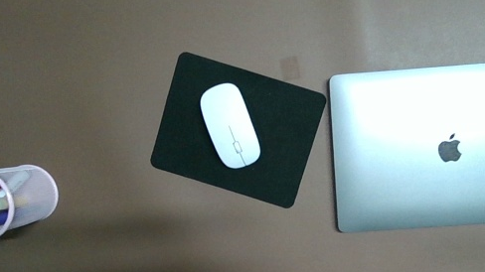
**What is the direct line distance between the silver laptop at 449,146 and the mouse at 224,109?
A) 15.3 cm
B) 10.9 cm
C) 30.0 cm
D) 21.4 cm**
C

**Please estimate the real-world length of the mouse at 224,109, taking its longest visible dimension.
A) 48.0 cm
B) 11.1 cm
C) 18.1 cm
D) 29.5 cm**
B

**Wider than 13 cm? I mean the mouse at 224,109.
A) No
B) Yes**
A

